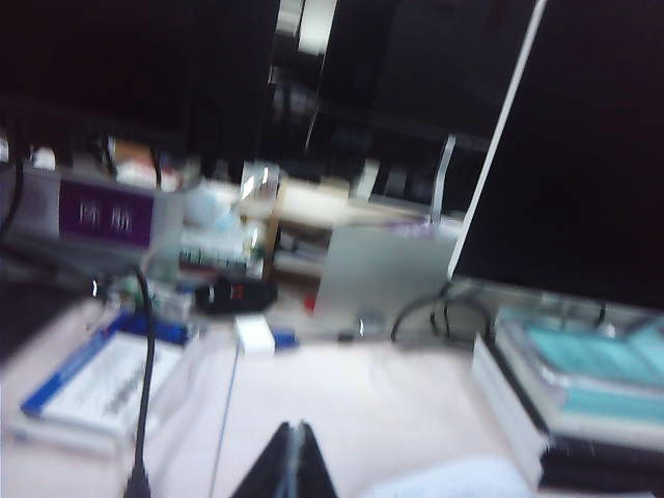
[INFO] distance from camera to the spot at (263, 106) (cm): 66.4
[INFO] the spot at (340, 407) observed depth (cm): 53.4
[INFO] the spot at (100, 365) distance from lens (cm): 47.7
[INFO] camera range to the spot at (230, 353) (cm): 58.2
